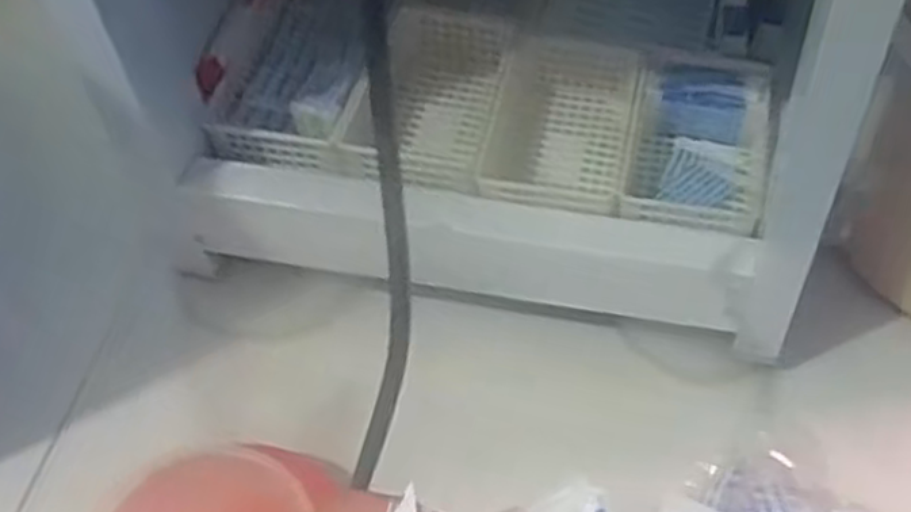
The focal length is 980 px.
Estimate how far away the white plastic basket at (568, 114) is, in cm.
55.7
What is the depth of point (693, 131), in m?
0.53
